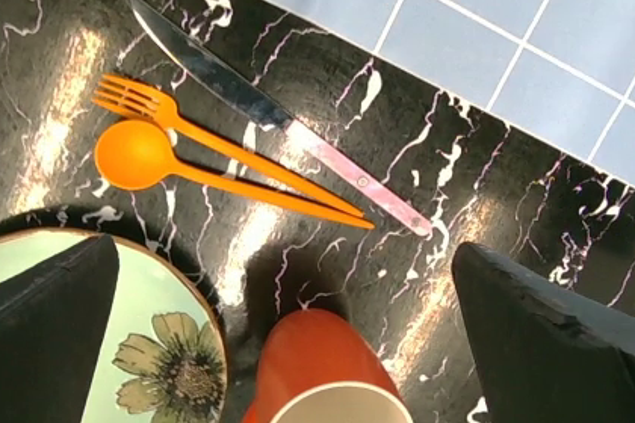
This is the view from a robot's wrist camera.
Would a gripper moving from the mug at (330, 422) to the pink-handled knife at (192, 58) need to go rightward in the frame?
no
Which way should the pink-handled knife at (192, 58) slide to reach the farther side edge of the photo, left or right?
right
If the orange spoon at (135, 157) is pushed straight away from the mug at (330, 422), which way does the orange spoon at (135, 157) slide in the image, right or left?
left
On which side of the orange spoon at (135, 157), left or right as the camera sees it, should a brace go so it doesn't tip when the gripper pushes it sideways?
left
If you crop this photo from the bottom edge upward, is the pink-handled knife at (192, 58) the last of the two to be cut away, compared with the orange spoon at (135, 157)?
yes
